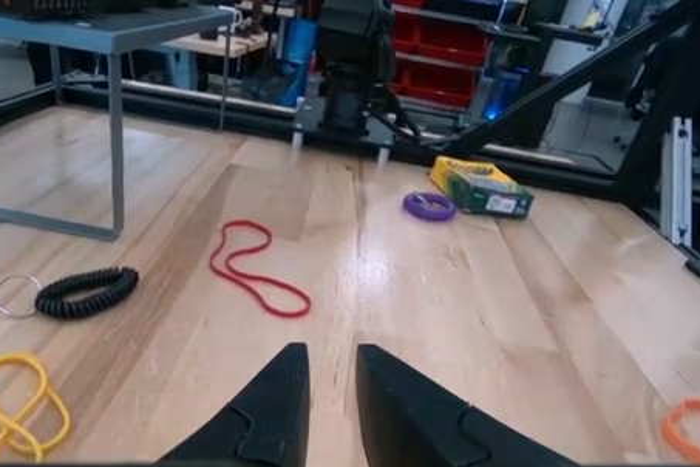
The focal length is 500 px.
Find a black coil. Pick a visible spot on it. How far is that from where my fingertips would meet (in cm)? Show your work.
Where the fingertips would meet: at (334, 370), depth ≈ 11.0 cm
Black coil: at (87, 291), depth ≈ 29.9 cm
Ahead = object depth - fingertip depth = 29.9 - 11.0 = 18.9 cm
Right of the fingertips ≈ -13.1 cm
Down from the fingertips ≈ -1.4 cm
Distance = √(ahead² + right² + down²) = √(18.9² + (-13.1)² + (-1.4)²) = 23.0 cm
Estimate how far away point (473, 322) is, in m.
0.334
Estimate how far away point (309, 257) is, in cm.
38.0
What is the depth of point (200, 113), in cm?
62.6
